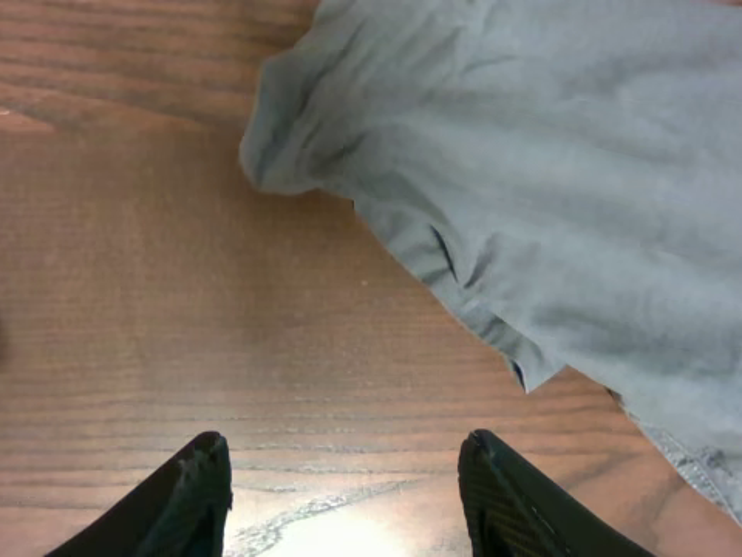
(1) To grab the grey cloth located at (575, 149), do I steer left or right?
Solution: right
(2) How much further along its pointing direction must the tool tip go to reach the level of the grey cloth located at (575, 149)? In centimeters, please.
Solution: approximately 20.4 cm
